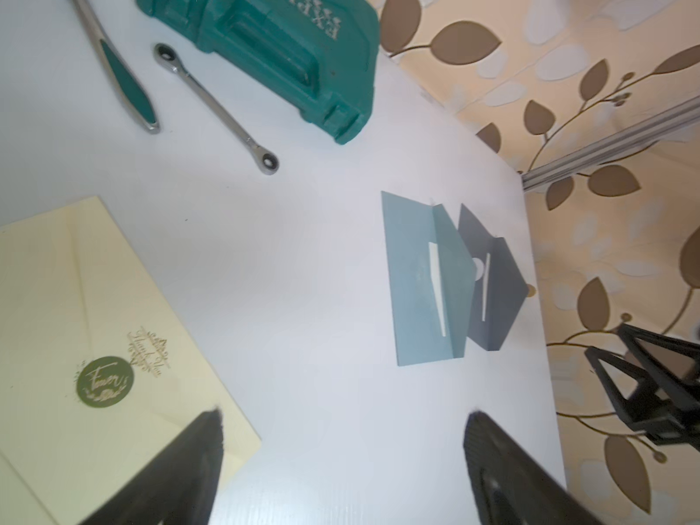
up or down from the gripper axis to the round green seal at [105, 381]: Down
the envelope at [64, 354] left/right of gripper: Left
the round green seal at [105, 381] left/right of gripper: Left
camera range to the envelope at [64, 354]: 0.187 meters
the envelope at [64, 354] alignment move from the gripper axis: Left 0.180 meters, then down 0.046 meters
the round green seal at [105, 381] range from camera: 0.195 meters
